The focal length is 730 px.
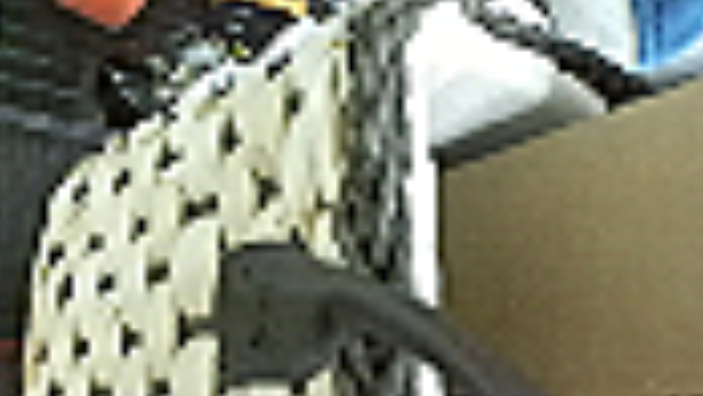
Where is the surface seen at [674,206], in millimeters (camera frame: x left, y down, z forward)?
(-138, 3, 298)

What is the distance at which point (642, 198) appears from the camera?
309 mm

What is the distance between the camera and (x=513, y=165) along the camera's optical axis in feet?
1.154

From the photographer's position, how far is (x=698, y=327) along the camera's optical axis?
281 millimetres

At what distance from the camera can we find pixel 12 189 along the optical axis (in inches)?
28.06

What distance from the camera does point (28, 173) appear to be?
72.9 cm

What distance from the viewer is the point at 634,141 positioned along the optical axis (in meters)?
0.313

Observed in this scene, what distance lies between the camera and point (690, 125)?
301 mm

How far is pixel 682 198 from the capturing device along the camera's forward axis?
0.975 ft

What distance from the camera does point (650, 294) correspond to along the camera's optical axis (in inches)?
11.68
